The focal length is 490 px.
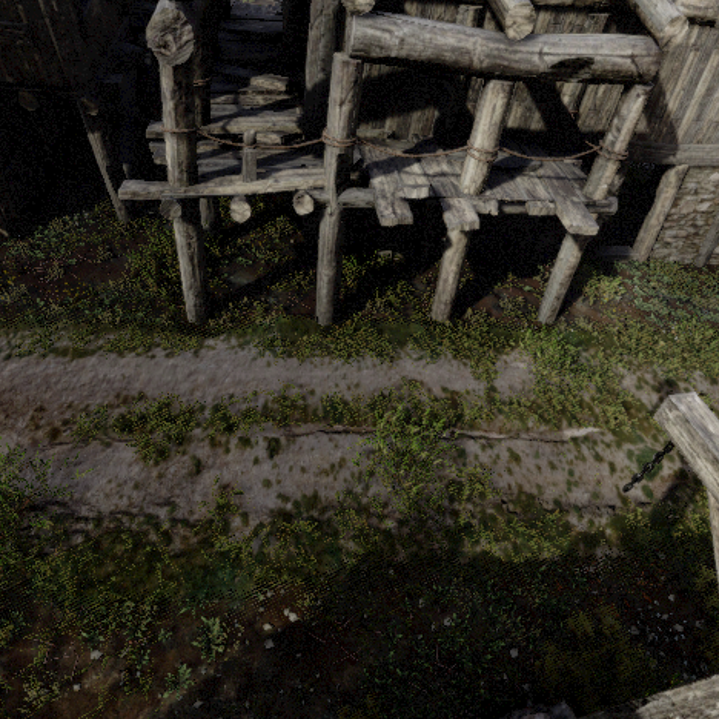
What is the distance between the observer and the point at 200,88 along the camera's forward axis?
9168mm

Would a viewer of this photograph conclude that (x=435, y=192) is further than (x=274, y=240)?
No

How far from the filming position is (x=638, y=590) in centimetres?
650

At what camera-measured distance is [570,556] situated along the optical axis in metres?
6.68

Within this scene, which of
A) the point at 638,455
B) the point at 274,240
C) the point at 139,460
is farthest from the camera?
the point at 274,240

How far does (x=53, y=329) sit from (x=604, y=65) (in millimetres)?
9902

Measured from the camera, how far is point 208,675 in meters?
5.68

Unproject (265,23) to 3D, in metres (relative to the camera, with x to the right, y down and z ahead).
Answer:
(-2.81, -10.24, 15.66)

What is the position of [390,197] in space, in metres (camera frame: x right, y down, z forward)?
(0.53, -2.55, 7.86)

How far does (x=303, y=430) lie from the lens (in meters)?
7.82

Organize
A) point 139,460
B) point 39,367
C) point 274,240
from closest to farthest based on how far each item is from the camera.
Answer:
1. point 139,460
2. point 39,367
3. point 274,240

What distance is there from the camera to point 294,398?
816 cm

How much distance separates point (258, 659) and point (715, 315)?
1165 centimetres

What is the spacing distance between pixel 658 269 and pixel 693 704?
11675 mm

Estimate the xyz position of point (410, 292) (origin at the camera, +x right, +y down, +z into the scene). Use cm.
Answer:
(115, -142, 1058)

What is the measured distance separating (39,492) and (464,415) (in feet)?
20.5

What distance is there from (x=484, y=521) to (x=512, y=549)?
52cm

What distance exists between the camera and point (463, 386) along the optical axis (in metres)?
8.63

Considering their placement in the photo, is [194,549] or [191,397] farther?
[191,397]

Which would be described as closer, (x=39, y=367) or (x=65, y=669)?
(x=65, y=669)

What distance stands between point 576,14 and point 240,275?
25.9ft

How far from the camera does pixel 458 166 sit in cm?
893

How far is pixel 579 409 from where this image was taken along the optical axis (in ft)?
27.3
